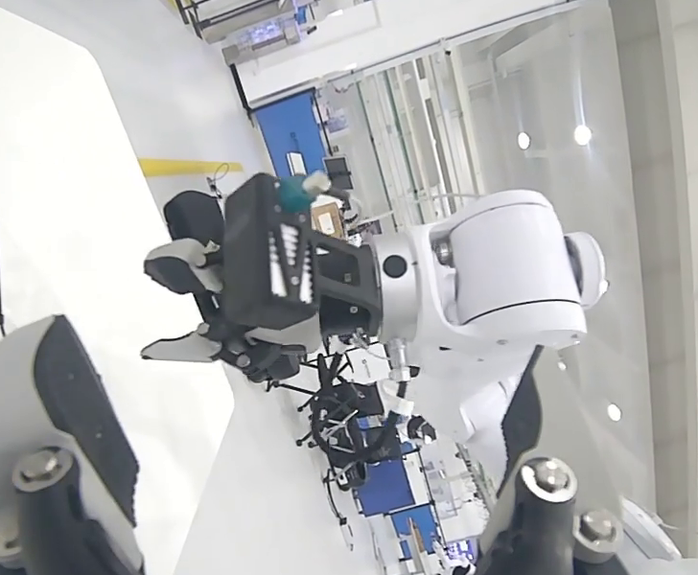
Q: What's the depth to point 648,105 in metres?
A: That's 4.04 meters.
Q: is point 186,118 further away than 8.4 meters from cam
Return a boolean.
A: False
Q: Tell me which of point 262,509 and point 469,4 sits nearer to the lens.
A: Point 262,509 is closest.
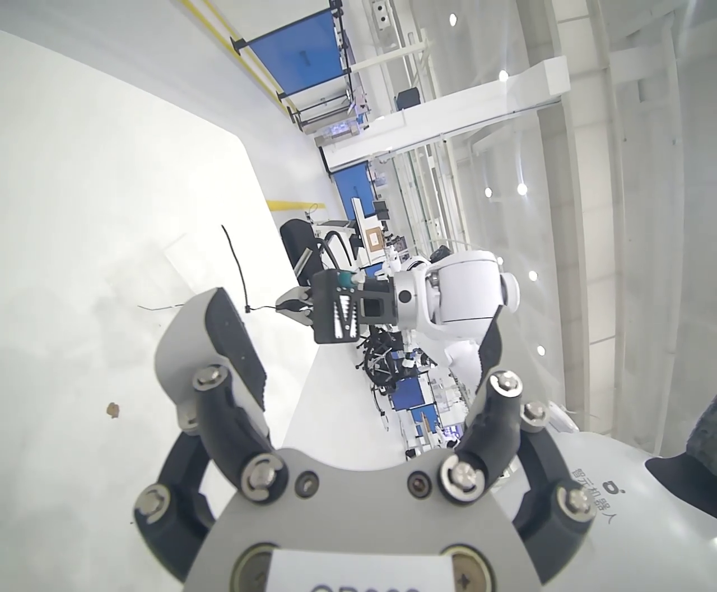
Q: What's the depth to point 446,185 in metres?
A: That's 5.44 meters.
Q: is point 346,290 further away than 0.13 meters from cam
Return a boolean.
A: True
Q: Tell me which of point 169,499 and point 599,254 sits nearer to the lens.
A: Point 169,499 is closest.
